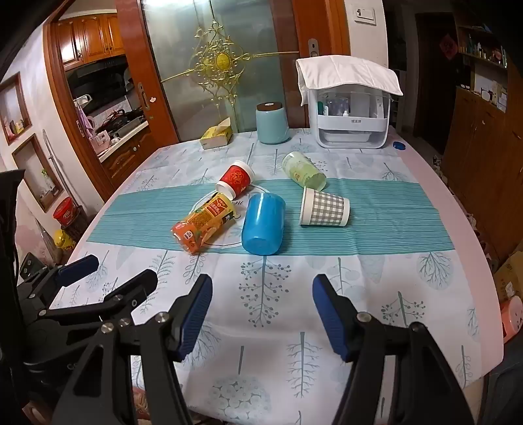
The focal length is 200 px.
**What distance separates the grey-checked paper cup located at (324, 208) from the camera?**
~32.8 centimeters.

**Width of the grey-checked paper cup located at (324, 208) please.**
~5.9 centimeters.

**Compute the depth of the red paper cup located at (236, 178) in camera coordinates.**
~43.4 centimeters.

**Please estimate how far the blue plastic cup located at (263, 223) lies from the pale green cup located at (304, 170).**
~17.3 centimeters.

**Quick one: the orange bottle-like cup located at (204, 222) or the pale green cup located at (304, 170), which is farther out from the camera?**
The pale green cup.

